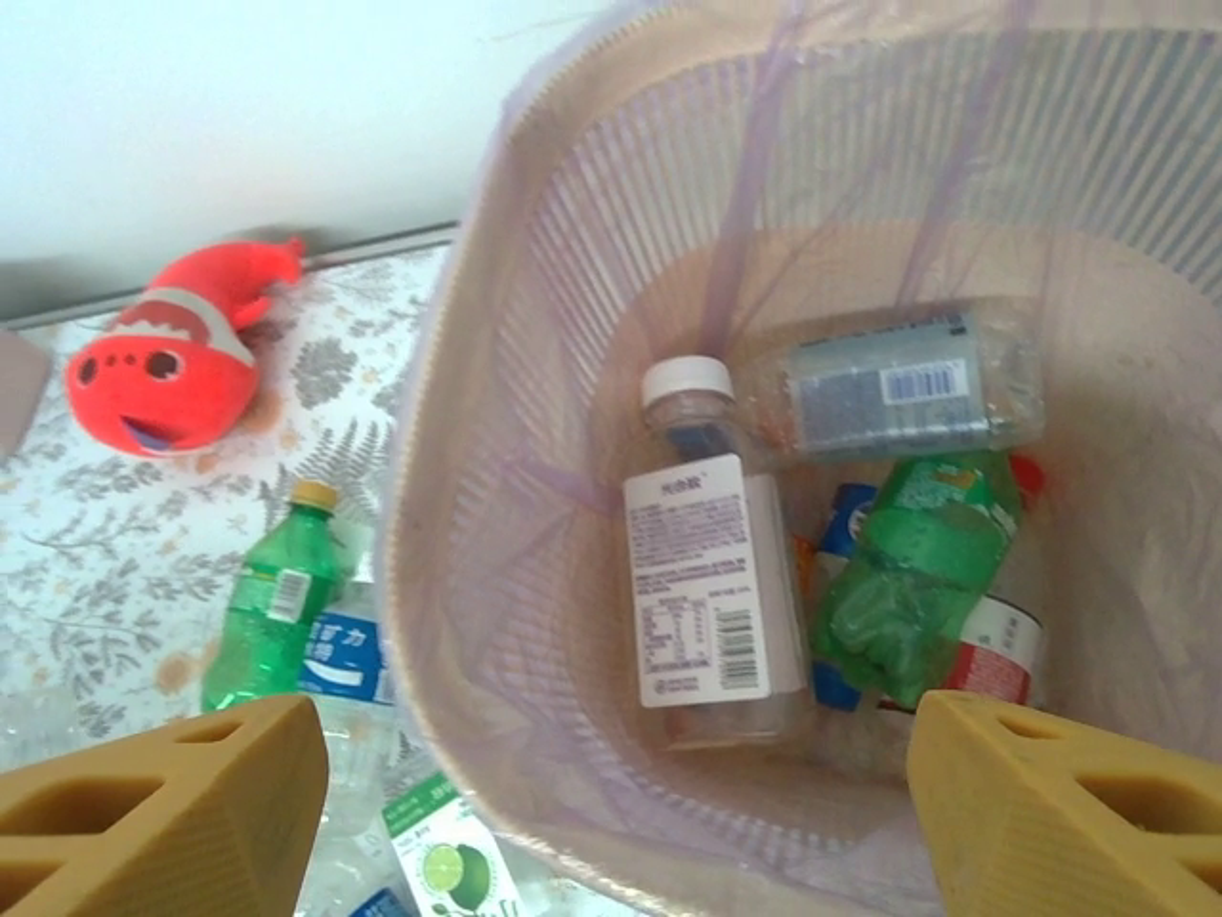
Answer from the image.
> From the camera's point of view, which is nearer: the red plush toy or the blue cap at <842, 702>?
The blue cap
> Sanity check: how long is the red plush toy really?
Approx. 21.8 cm
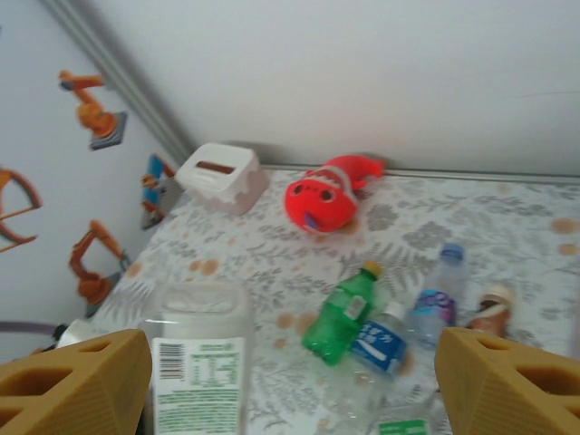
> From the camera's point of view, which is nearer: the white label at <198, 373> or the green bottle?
The white label
